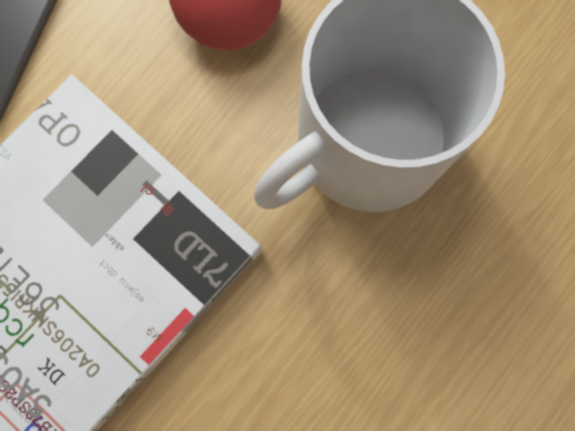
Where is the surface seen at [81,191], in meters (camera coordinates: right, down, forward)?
(-0.109, -0.013, 0.375)

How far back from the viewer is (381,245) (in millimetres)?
390

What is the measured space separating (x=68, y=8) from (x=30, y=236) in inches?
5.44

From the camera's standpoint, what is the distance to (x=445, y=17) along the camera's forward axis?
1.046 ft

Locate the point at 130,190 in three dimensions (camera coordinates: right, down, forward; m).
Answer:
(-0.083, -0.013, 0.375)

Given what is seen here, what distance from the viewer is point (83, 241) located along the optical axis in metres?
0.370

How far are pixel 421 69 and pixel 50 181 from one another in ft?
0.676

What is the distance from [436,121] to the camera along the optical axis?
39.7 centimetres

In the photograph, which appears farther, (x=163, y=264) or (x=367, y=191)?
(x=163, y=264)

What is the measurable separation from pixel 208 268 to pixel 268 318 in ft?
0.144

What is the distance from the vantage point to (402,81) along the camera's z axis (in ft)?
1.316

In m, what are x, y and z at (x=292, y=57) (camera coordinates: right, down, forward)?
(0.003, -0.091, 0.408)

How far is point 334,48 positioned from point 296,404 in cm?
18.5

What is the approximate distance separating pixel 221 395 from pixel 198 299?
0.179 ft

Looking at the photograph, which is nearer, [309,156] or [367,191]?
[309,156]

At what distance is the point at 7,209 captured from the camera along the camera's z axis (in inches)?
14.69

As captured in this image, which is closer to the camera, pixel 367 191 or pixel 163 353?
pixel 367 191

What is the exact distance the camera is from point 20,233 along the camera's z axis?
0.371 meters

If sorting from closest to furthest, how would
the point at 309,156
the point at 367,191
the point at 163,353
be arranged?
the point at 309,156, the point at 367,191, the point at 163,353

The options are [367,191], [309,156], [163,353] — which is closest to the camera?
[309,156]

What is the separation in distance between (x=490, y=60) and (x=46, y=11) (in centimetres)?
25.2

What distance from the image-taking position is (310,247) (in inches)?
15.34

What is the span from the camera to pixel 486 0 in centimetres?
41.4
